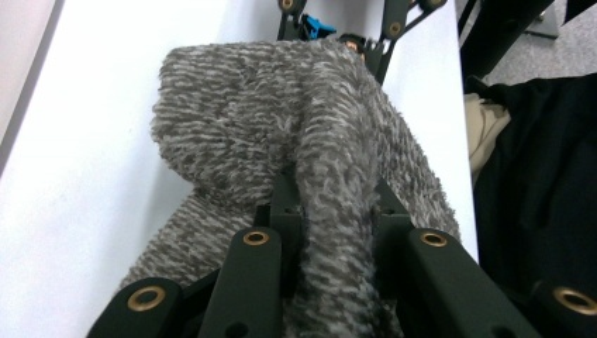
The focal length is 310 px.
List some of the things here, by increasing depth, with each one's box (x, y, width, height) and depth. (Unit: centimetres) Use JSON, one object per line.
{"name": "black cloth", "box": [475, 75, 122, 222], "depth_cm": 24.9}
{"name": "beige cloth", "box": [465, 94, 46, 90], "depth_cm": 34.0}

